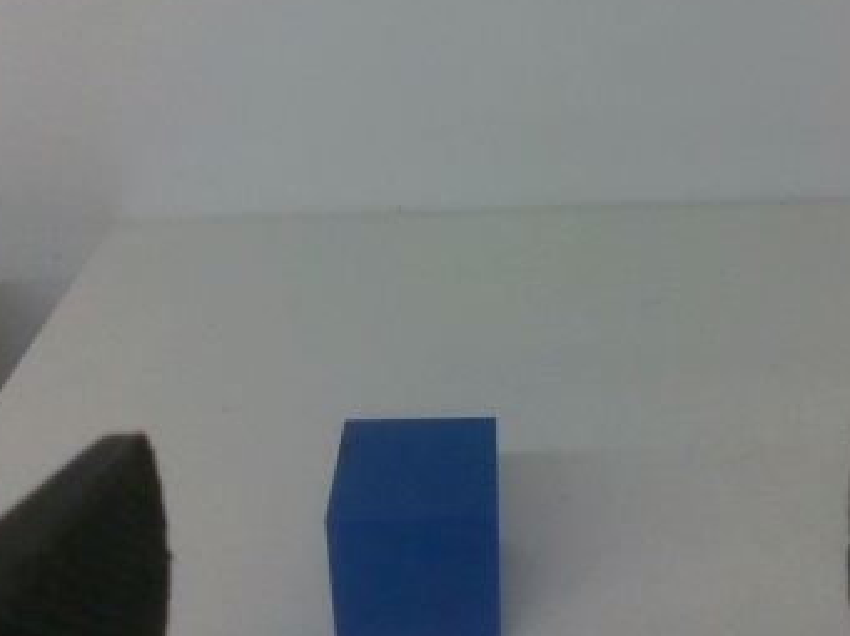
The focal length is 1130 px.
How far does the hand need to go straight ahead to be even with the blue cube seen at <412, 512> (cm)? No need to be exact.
17 centimeters
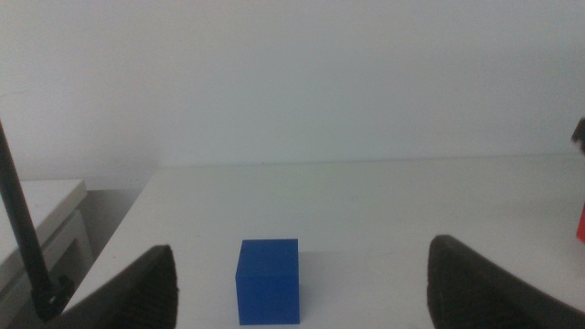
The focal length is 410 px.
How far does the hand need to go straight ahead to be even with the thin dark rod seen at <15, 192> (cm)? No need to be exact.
26 centimeters
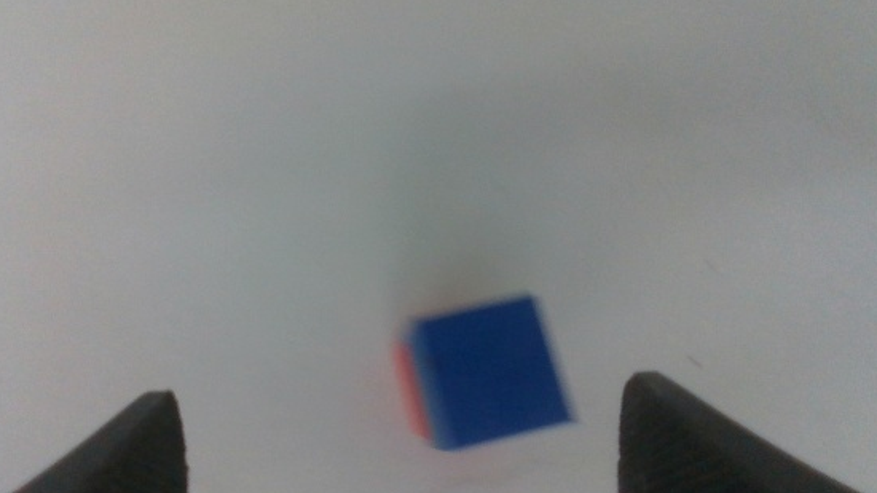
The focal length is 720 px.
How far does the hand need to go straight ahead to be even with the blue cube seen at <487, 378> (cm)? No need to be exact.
13 centimeters
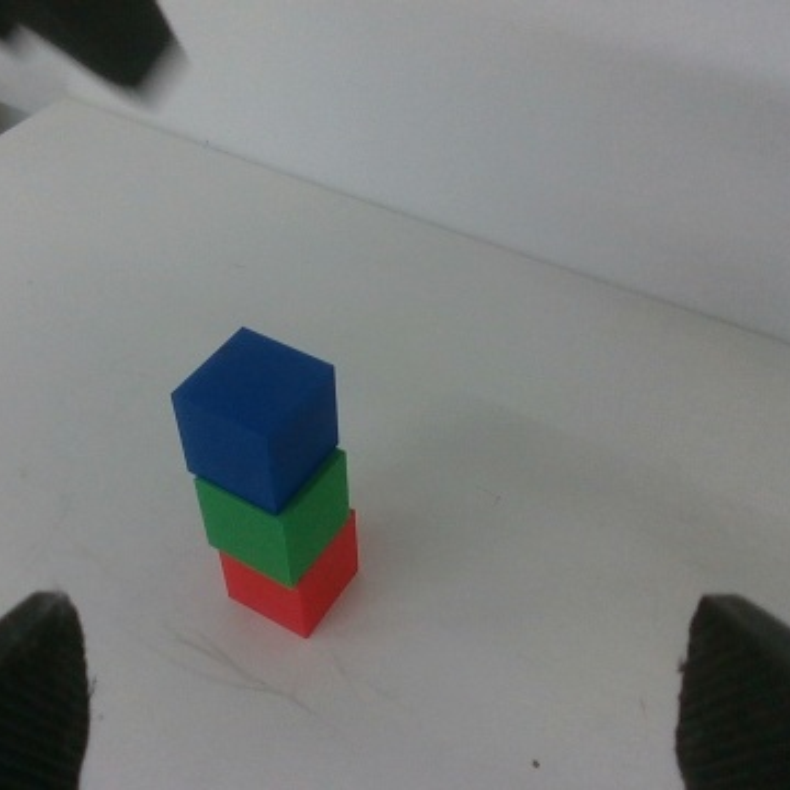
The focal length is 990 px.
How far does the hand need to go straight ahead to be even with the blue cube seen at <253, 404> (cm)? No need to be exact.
28 centimeters
